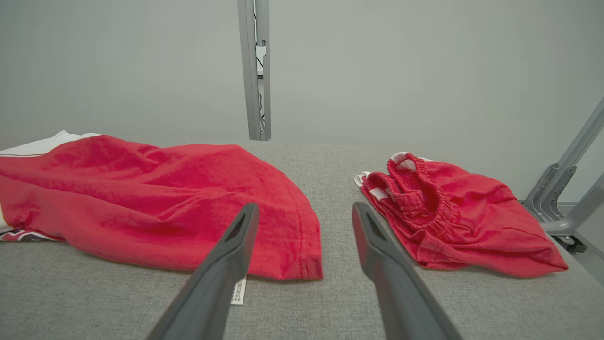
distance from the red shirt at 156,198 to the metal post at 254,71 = 512 millimeters
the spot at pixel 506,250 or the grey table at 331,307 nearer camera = The grey table at 331,307
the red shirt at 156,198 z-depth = 224 millimeters
